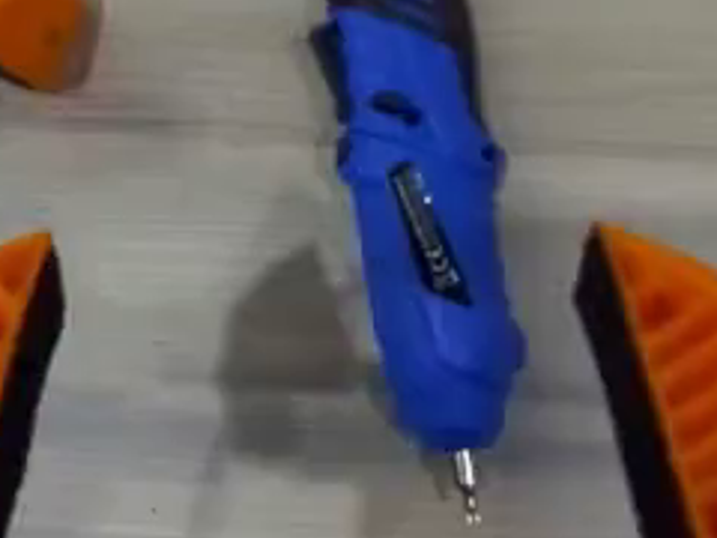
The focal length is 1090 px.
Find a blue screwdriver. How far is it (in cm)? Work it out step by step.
Position in the image: (392, 40)
Edges: (352, 206), (504, 172)
Span in the image = √((504 - 352)² + (206 - 172)²) = 156 px
Real span ≈ 5.2 cm
Distance = focal length × real span / span in the image = 1090 × 5.2 / 156 = 36.3 cm
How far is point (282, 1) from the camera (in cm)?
40.6
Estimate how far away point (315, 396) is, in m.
0.394
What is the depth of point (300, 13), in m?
0.405
